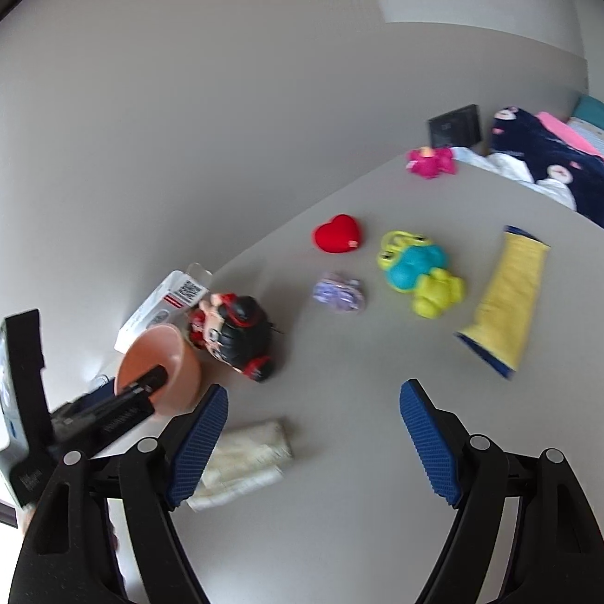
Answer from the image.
Query: Where is the crumpled whitish wrapper located with respect to the camera? Answer as x, y, z in millimeters, with axes x forward, y right, z down.
Result: [168, -44, 95]
Query: Express the location of the small purple scrap relative to the camera as a 3D vector in millimeters, with the axes being x forward, y right, z down.
Result: [233, 21, -18]
Query: Determine the 3D coordinates of the pink toy in the camera frame, defined as x forward, y right, z down, and express them in millimeters.
Result: [299, 148, -190]
Query: What is the position of the yellow pouch in millimeters, measured from the camera along the axes x forward, y right, z down?
Result: [172, 142, -10]
Query: How is the red heart positioned relative to the camera? Give its x, y, z in millimeters, where the axes are x forward, y right, z down.
Result: [270, 26, -78]
